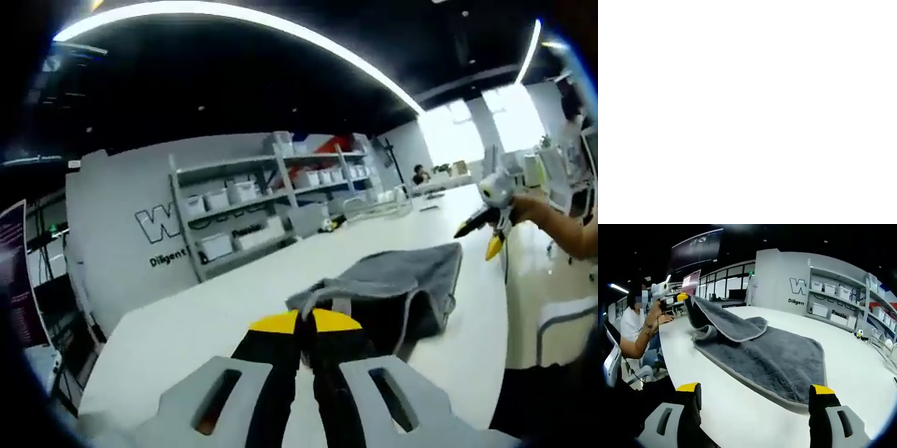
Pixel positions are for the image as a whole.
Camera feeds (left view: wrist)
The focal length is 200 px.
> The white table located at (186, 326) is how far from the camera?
44.3 cm
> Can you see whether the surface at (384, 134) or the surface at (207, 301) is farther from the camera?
The surface at (384, 134)
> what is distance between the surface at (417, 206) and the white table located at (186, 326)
143.3 cm
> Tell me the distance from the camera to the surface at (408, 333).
22.1 cm
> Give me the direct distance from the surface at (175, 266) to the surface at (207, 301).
206.8 cm
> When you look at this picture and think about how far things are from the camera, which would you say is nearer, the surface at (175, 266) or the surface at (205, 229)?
The surface at (175, 266)
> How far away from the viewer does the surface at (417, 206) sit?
121.6 cm
